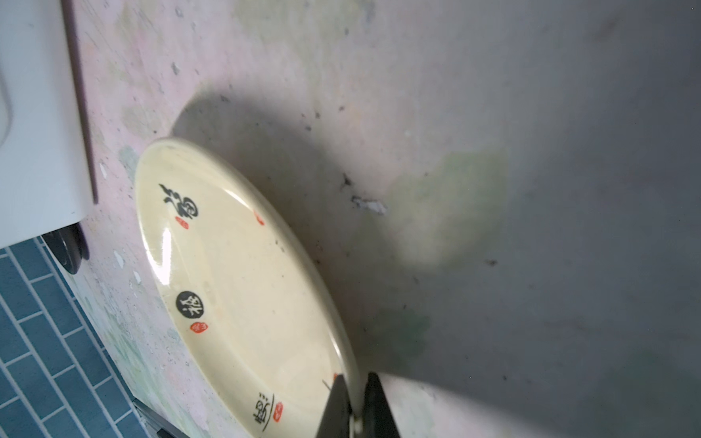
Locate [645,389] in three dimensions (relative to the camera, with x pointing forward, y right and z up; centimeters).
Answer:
(5.4, 6.3, -3.4)

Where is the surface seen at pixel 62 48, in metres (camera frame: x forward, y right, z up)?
(0.148, -0.152, 0.084)

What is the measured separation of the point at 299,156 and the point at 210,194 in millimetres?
53

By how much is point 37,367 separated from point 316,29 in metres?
0.84

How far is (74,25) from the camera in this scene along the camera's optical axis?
0.491 feet

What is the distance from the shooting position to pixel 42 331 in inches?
21.67

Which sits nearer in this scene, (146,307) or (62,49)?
(62,49)

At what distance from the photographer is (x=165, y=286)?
15.7 cm

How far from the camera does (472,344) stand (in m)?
0.07

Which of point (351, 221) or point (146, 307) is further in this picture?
point (146, 307)

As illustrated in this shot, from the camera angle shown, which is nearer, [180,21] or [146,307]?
[180,21]

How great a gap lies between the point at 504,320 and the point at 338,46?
78mm

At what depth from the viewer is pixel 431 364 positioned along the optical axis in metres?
0.09

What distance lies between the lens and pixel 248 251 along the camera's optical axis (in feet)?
0.39

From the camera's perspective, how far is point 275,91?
86mm

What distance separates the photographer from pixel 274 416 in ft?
0.45

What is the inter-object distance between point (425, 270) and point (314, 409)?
0.09m

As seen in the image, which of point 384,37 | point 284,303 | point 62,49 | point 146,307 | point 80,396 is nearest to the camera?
point 384,37

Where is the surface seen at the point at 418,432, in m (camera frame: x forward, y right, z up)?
(0.099, 0.026, -0.077)

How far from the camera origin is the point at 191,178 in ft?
0.38

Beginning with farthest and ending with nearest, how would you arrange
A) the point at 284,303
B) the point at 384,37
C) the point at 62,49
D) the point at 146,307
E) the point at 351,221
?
the point at 146,307, the point at 62,49, the point at 284,303, the point at 351,221, the point at 384,37

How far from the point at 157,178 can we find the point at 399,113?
0.12m

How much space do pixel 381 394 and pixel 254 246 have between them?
0.07 meters
